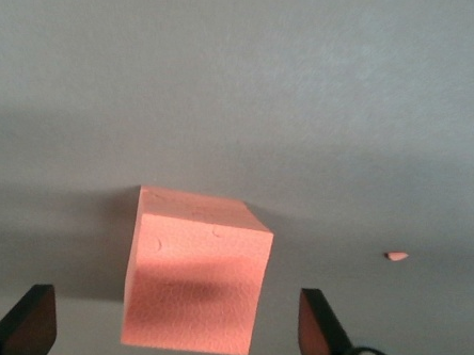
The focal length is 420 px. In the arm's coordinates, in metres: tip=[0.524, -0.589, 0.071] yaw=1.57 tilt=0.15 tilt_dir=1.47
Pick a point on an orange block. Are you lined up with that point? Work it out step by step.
Orange block: pixel (199, 253)
Going straight down, the gripper lands at: (175, 298)
Offset right in the image: about 0.010 m
Offset up in the image: about 0.020 m
Image right, in the arm's axes = (cos(yaw), sin(yaw)) = (cos(1.57), sin(1.57)) = (0.001, 1.000)
Image up, in the arm's axes = (-sin(yaw), cos(yaw)) = (-1.000, 0.001)
Move = offset right * image right + offset up * image up = 0.010 * (0.001, 1.000) + 0.020 * (-1.000, 0.001) = (-0.020, 0.010) m
Goal = tip + move = (0.524, -0.589) + (-0.020, 0.010) = (0.504, -0.579) m
Length of the move = sqrt((-0.020)^2 + 0.010^2) = 0.022 m
Lined up (within 0.02 m)? 0.022 >= 0.02, so no
